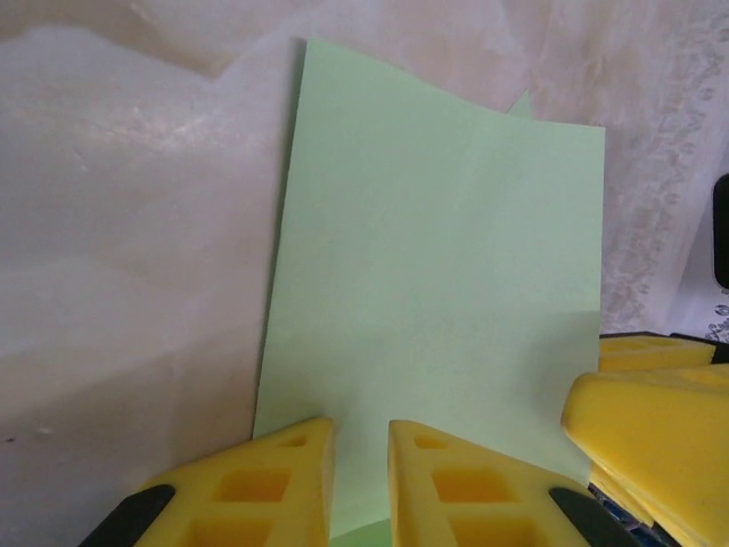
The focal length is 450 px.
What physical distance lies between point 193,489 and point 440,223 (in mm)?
70

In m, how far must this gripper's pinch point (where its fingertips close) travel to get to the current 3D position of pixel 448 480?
0.026

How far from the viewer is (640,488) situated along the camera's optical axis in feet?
0.317

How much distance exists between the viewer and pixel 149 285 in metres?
0.058

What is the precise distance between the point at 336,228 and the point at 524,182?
0.063 meters

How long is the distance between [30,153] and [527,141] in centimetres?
10.7

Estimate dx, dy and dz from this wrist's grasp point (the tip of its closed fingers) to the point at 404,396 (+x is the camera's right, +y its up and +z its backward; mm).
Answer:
(11, 6, -12)

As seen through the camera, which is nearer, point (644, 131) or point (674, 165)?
point (644, 131)

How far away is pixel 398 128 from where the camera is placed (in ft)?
0.275

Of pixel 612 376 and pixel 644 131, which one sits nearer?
pixel 612 376

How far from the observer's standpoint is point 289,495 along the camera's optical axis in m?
0.062

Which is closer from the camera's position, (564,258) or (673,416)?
(673,416)

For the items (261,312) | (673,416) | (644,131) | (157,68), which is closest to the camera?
(157,68)

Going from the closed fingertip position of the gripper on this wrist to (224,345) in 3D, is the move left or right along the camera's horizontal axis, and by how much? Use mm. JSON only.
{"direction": "left", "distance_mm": 21}

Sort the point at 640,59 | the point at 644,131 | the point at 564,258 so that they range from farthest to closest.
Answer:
the point at 644,131 → the point at 640,59 → the point at 564,258

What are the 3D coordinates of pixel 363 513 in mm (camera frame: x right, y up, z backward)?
(2, -56, -106)

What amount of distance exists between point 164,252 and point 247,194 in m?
0.014

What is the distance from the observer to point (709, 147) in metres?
0.374

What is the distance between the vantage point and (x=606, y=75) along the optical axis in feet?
0.505

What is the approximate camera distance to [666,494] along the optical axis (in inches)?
3.68

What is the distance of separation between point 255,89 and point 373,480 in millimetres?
88

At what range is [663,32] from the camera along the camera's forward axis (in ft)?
0.612

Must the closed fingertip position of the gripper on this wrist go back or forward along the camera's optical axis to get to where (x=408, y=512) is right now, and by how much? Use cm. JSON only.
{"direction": "back", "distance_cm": 3.1}

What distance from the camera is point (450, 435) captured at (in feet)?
0.268

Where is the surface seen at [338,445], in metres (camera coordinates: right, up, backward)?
(-0.004, -0.036, -0.096)

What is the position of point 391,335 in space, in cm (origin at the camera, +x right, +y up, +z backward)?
(0.8, -1.3, -9.9)

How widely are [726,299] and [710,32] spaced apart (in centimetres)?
39.7
